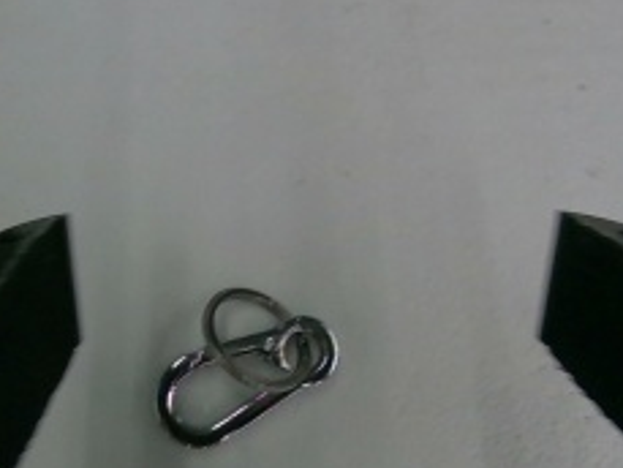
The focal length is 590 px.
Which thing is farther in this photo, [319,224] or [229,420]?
[319,224]

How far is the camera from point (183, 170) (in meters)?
0.168

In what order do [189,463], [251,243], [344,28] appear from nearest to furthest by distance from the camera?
[189,463] → [251,243] → [344,28]

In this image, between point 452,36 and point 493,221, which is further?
point 452,36

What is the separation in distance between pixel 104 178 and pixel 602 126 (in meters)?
0.160

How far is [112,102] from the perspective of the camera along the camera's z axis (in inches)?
6.72

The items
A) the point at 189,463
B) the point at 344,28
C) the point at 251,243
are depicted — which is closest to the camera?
the point at 189,463

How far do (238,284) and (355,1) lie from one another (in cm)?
10.7

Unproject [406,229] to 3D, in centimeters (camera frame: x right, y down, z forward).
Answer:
(2.7, -0.1, 17.7)

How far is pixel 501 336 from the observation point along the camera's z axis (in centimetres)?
17.2

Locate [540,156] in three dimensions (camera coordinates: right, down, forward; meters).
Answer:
(0.071, -0.025, 0.195)

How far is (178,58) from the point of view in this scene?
180 mm

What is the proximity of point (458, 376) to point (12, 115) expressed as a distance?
0.477ft

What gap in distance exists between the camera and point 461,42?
204 mm

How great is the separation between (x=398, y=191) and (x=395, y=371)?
5.3 centimetres

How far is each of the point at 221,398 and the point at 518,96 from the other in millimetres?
136

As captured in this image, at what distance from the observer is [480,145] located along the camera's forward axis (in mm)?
192

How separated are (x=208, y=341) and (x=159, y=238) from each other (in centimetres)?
3.2

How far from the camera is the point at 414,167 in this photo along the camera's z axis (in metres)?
0.184

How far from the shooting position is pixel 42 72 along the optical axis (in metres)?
0.169

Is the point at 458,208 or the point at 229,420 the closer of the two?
the point at 229,420

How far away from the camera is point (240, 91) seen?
18.1 cm

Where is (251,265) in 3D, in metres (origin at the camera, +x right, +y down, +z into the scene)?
(-0.017, 0.009, 0.163)
